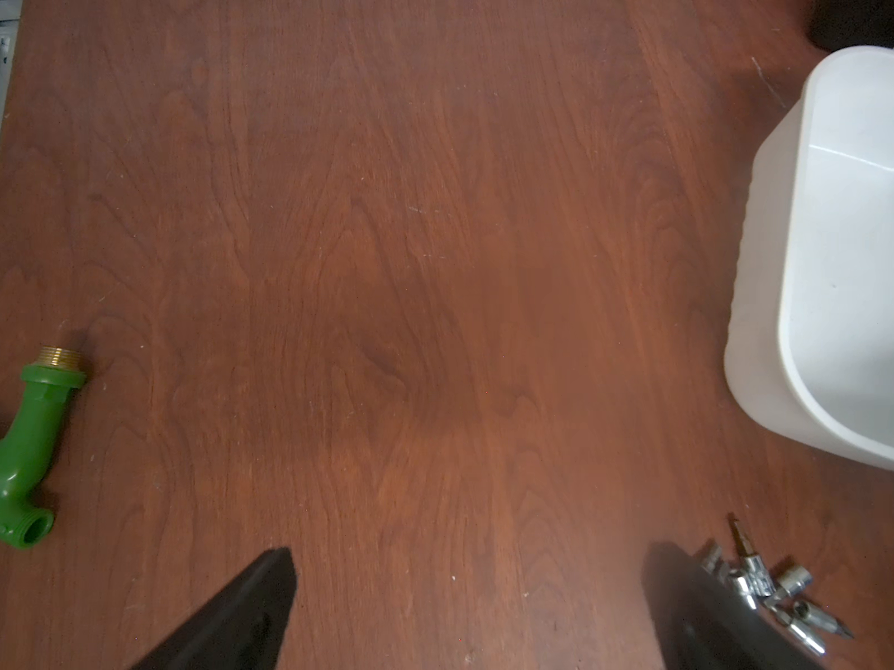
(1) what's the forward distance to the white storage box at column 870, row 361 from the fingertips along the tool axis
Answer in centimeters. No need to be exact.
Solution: 17
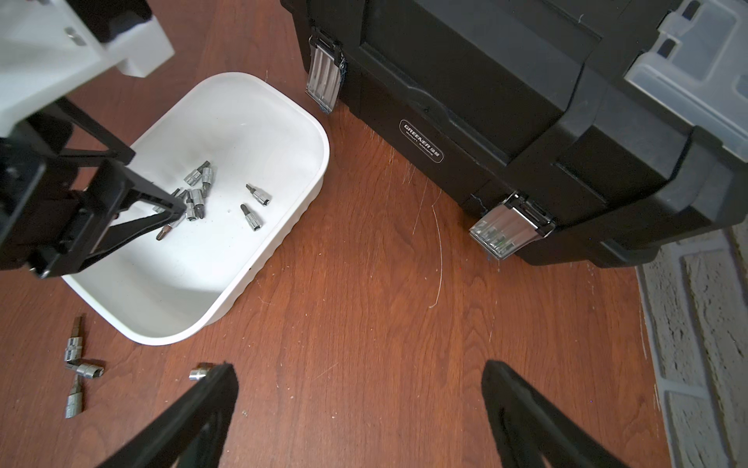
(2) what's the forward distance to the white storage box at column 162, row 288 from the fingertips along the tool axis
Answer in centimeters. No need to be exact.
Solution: 16
